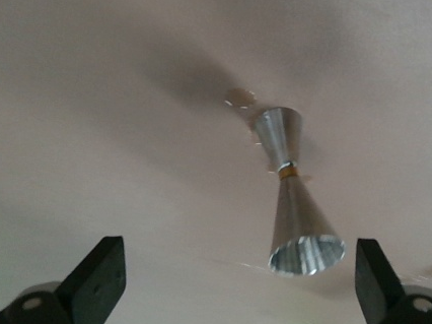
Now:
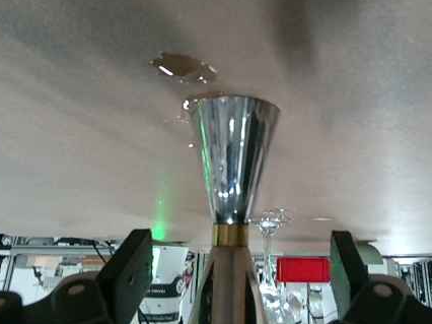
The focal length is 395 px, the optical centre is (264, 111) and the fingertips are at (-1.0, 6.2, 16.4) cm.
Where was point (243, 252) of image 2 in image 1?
[297, 183]
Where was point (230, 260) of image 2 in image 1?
[290, 186]
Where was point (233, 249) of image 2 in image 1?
[287, 178]
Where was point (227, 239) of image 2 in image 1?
[282, 175]
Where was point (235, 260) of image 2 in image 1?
[290, 187]
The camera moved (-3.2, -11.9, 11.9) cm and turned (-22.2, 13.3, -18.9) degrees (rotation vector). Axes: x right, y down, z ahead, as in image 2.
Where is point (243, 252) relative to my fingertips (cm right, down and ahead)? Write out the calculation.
Match in image 1: (297, 183)
Lens distortion: small
Corrected for the turn = (297, 183) rotated by (22.2, -13.3, 18.9) degrees = (205, 21)
Disparity in y = 21 - 252 = -231 px
Pixels from centre = 21 - 111 = -90 px
Depth = (focal length · move down - pixels from centre · move ahead) / disparity = (395 · (-11.9) - (-90) · 11.9) / (-231) = (-4700.5 - (-1071)) / (-231) = -3629.5 / (-231) = 15.7 cm
Right of the camera = (x - centre x) · depth / focal length = (243 - 264) · 15.7 / 395 = -0.8 cm
Down from the camera = (y - centre y) · depth / focal length = (252 - 111) · 15.7 / 395 = 5.6 cm
Offset = (right, down, depth) - fingertips = (-0.8, 5.6, 15.7) - (-1.0, 6.2, 16.4) = (0.2, -0.6, -0.7) cm
Is that point where the fingertips would close? yes
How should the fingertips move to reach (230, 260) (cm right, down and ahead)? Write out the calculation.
Match in image 1: (290, 186)
Lens distortion: small
Corrected for the turn = (290, 186) rotated by (22.2, -13.3, 18.9) degrees = (198, 22)
Disparity in y = 22 - 260 = -238 px
Pixels from centre = 22 - 111 = -89 px
Depth = (focal length · move down - pixels from centre · move ahead) / disparity = (395 · (-11.9) - (-89) · 11.9) / (-238) = (-4700.5 - (-1059.1)) / (-238) = -3641.4 / (-238) = 15.3 cm
Right of the camera = (x - centre x) · depth / focal length = (230 - 264) · 15.3 / 395 = -1.3 cm
Down from the camera = (y - centre y) · depth / focal length = (260 - 111) · 15.3 / 395 = 5.8 cm
Offset = (right, down, depth) - fingertips = (-1.3, 5.8, 15.3) - (-1.0, 6.2, 16.4) = (-0.3, -0.4, -1.1) cm
Is that point where the fingertips would close? yes
